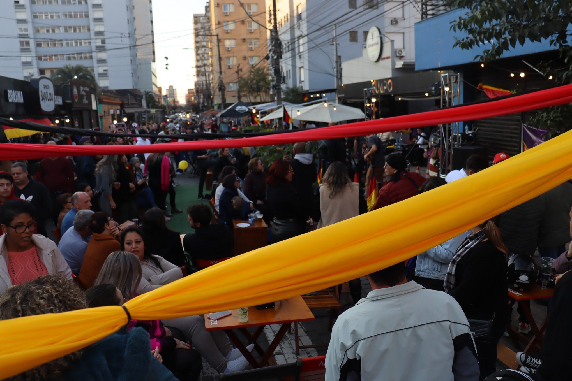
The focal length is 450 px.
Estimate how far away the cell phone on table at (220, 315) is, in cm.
379.9
